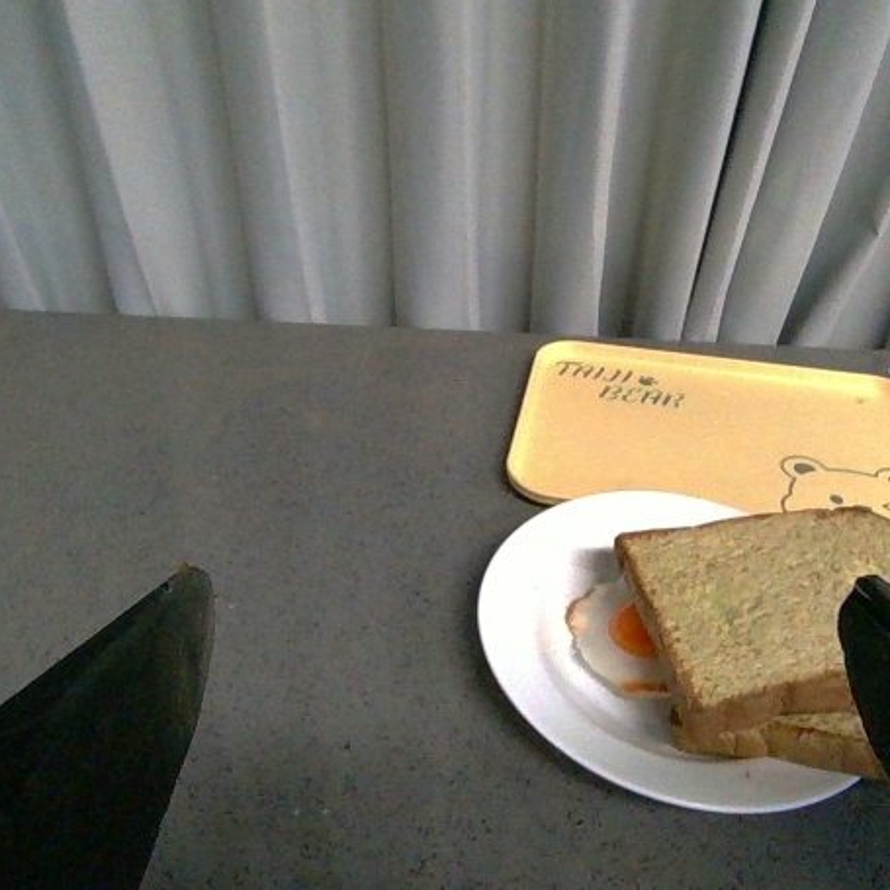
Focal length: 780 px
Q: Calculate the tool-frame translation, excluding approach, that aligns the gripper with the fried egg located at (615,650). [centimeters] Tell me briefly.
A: The gripper should go 7.3 centimeters right and 21.8 centimeters down.
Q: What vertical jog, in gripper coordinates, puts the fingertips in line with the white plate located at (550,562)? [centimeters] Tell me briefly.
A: The gripper should go 21.0 centimeters down.
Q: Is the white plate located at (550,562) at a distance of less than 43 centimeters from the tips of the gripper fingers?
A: Yep.
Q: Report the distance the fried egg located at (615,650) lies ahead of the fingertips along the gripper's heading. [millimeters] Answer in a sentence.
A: The forward distance from the fingertips along the gripper's axis to the fried egg located at (615,650) is 203 millimeters.
